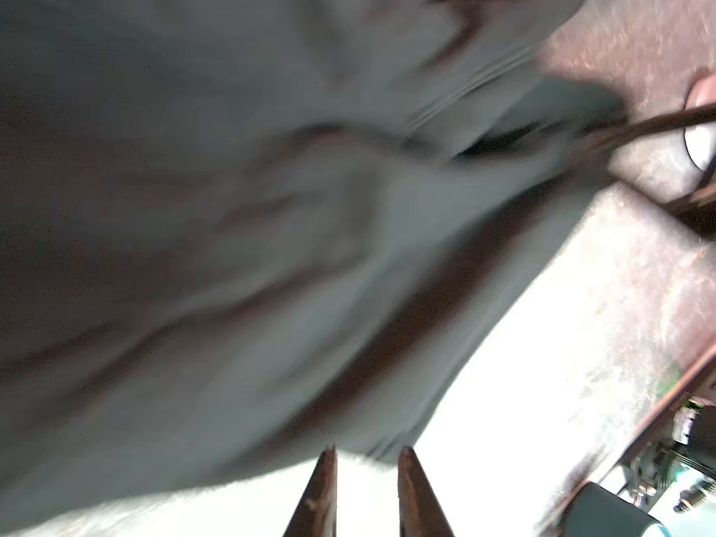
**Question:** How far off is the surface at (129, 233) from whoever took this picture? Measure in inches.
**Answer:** 6 in

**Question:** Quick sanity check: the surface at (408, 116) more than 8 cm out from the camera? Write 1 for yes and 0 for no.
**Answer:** 1

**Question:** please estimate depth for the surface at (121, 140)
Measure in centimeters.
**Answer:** 16 cm

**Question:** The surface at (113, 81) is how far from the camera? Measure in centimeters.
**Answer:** 16 cm

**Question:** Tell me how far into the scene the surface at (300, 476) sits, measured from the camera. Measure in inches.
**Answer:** 8 in

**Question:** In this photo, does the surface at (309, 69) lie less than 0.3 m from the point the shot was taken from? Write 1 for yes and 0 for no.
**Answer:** 1

